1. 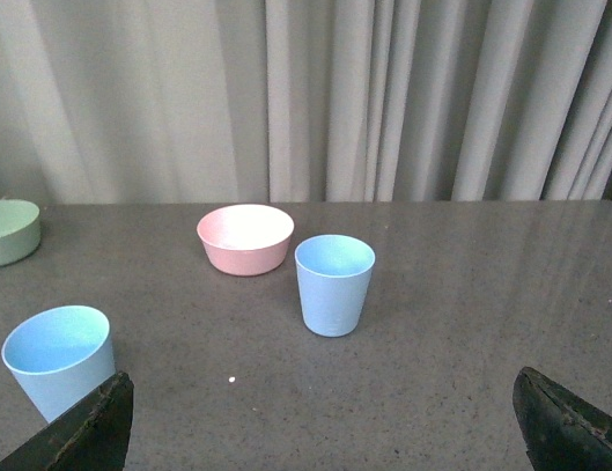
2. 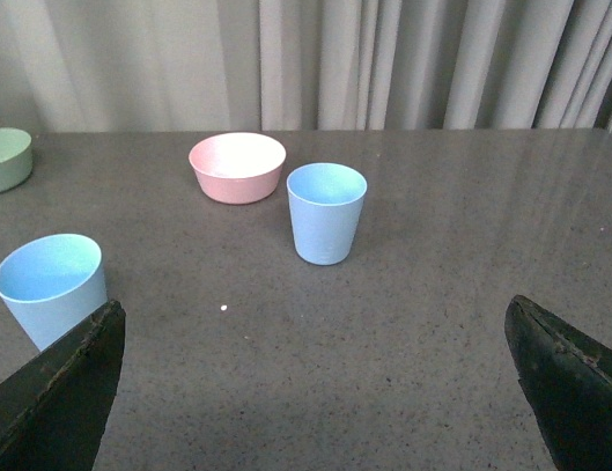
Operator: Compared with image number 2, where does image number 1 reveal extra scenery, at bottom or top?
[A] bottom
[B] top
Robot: B
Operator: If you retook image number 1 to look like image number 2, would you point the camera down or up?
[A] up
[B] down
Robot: B
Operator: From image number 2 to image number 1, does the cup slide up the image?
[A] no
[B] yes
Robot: A
